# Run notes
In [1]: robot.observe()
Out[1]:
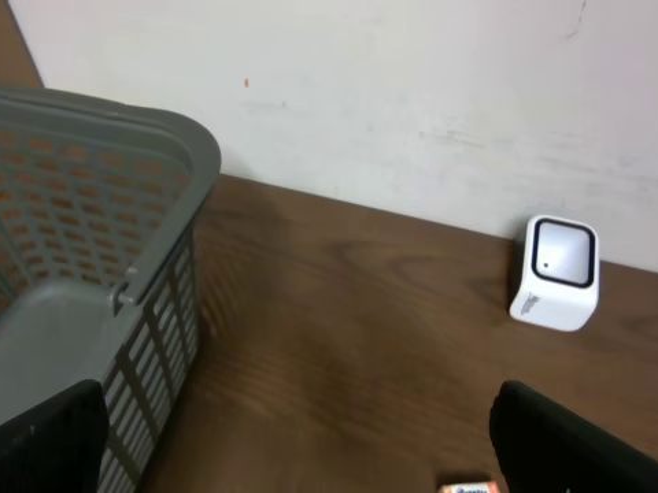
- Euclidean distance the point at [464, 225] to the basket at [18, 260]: 601 millimetres
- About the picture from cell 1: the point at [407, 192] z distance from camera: 667 millimetres
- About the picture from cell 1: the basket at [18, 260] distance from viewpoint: 494 millimetres
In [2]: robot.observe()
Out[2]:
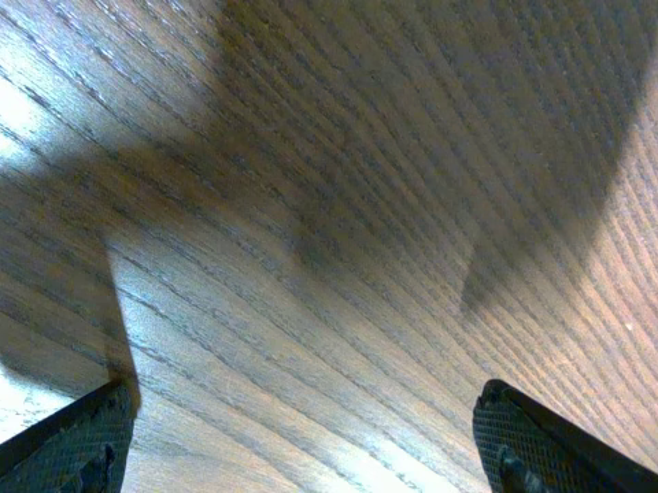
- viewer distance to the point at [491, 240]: 104 millimetres
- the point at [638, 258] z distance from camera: 124 millimetres
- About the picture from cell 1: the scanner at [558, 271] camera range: 558 millimetres
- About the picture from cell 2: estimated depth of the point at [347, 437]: 118 millimetres
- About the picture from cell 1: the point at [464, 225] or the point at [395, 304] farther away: The point at [464, 225]
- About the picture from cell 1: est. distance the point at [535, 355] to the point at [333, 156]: 370 millimetres
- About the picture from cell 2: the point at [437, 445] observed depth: 132 millimetres
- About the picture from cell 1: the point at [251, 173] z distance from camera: 713 millimetres
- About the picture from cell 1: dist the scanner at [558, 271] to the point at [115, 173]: 508 millimetres
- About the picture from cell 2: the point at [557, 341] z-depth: 129 millimetres
